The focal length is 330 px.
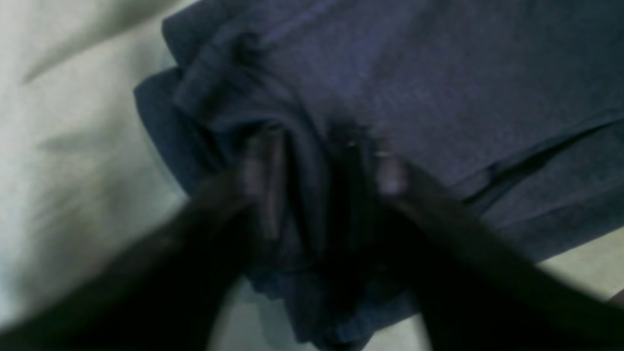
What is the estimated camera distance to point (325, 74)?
117 millimetres

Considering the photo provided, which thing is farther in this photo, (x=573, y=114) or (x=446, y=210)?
(x=573, y=114)

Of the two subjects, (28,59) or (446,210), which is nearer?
(446,210)

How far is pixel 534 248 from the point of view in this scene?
0.147 meters

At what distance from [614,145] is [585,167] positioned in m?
0.017

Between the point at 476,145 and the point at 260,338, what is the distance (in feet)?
0.427

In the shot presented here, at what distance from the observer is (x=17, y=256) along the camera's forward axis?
13.9cm

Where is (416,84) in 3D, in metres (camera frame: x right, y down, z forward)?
(0.041, -0.035, 0.124)

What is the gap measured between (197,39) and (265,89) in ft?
0.091

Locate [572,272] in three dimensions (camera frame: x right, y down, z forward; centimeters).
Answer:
(13.2, 4.9, 15.9)

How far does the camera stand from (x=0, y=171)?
130 mm

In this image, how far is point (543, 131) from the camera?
0.131 meters

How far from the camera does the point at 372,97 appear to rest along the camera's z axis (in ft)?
0.400

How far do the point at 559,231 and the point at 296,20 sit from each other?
5.82 inches

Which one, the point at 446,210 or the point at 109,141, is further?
the point at 109,141

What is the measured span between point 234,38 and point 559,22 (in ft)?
0.414

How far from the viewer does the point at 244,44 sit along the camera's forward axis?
0.369 feet

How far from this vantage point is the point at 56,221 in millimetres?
136

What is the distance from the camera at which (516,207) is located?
137mm

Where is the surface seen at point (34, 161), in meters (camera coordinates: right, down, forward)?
(-0.108, -0.005, 0.130)

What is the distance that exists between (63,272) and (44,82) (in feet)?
0.255
